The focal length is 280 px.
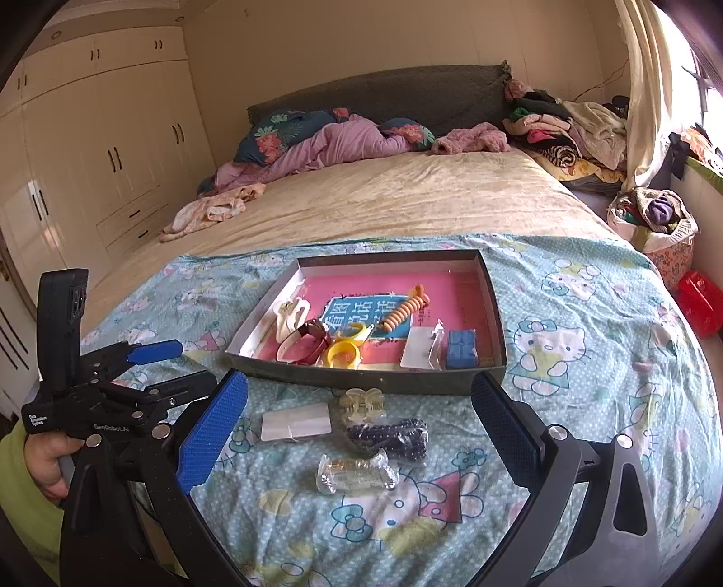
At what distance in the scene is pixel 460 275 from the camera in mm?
395

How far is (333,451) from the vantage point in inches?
8.86

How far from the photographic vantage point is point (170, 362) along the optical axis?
0.342m

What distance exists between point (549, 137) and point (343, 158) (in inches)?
46.70

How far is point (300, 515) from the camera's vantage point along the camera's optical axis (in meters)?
0.176

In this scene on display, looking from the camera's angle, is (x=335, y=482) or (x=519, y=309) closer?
(x=335, y=482)

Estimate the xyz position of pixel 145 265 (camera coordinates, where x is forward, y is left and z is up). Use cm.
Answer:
(80.5, 79.5, 11.4)

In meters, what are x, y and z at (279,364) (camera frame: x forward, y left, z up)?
(0.268, 0.081, -0.069)

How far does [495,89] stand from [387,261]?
1.898m

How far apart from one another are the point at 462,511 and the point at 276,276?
461mm

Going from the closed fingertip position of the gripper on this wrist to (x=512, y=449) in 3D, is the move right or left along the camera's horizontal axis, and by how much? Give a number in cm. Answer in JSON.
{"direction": "right", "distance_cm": 4.8}

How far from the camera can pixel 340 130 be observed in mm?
1346

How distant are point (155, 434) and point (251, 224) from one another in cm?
84.9

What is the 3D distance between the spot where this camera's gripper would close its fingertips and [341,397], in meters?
0.139

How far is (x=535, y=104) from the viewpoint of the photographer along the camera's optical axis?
1.118 metres

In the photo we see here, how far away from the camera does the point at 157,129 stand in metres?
1.689

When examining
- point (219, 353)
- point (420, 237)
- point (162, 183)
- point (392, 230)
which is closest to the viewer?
point (219, 353)

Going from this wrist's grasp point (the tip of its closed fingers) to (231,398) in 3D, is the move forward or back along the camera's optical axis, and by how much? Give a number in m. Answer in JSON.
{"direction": "back", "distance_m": 0.035}

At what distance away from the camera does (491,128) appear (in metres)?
1.261

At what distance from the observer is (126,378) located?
32.8 centimetres

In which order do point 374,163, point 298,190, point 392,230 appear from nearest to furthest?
point 392,230 → point 298,190 → point 374,163

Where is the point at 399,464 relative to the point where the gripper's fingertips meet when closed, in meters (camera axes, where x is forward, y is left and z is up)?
(0.075, -0.033, -0.108)

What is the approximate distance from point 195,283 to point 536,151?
66.90 inches

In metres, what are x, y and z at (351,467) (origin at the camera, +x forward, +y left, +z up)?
(0.199, 0.006, -0.142)

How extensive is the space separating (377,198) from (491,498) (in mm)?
752

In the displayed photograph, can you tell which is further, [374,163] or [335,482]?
[374,163]

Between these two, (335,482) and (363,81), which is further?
(363,81)
